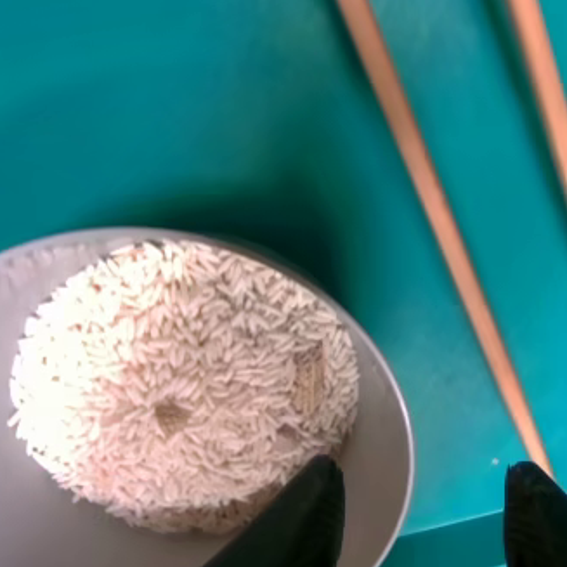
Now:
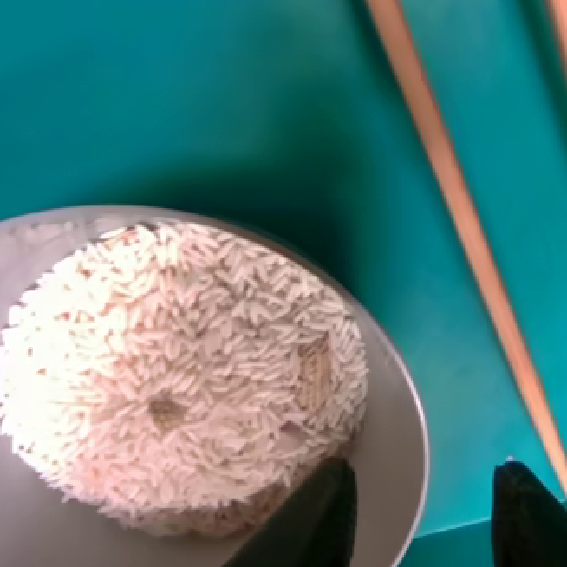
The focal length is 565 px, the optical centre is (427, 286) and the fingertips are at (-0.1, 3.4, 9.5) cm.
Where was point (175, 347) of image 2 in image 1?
[180, 355]
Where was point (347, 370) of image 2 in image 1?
[340, 376]
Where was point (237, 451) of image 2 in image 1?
[237, 452]
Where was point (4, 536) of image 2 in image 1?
[19, 533]
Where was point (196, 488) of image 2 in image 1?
[198, 487]
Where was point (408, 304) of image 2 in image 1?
[394, 313]
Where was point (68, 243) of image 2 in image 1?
[80, 261]
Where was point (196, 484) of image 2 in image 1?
[198, 484]
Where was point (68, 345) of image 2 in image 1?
[80, 354]
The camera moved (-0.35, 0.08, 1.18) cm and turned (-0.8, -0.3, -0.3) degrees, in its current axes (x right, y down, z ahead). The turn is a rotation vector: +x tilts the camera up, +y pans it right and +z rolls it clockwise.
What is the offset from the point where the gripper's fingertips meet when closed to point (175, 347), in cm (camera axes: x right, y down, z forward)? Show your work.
Match in image 1: (180, 355)
Lens distortion: small
With the camera's turn undone = (180, 355) rotated by (0.8, 0.3, 0.3) degrees = (184, 346)
Parallax in x = 184 - 175 = 9 px, too small to triangulate
Depth ≈ 14.3 cm
Right of the camera = (x - centre x) × depth / focal length = (175 - 427) × 14.3 / 565 = -6.4 cm
Down from the camera = (y - centre y) × depth / focal length = (347 - 286) × 14.3 / 565 = 1.5 cm
Offset = (right, down, depth) - fingertips = (-6.4, 1.5, 14.3) - (-0.1, 3.4, 9.5) = (-6.3, -1.9, 4.8) cm
Between the fingers? no
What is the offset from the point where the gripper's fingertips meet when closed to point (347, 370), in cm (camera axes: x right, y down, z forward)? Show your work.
Match in image 1: (340, 376)
Lens distortion: small
With the camera's turn undone = (340, 376) rotated by (0.8, 0.3, 0.3) degrees = (343, 367)
Parallax in x = 343 - 347 = -4 px, too small to triangulate
Depth ≈ 15.8 cm
Right of the camera = (x - centre x) × depth / focal length = (347 - 427) × 15.8 / 565 = -2.2 cm
Down from the camera = (y - centre y) × depth / focal length = (370 - 286) × 15.8 / 565 = 2.3 cm
Offset = (right, down, depth) - fingertips = (-2.2, 2.3, 15.8) - (-0.1, 3.4, 9.5) = (-2.1, -1.1, 6.3) cm
Between the fingers? no
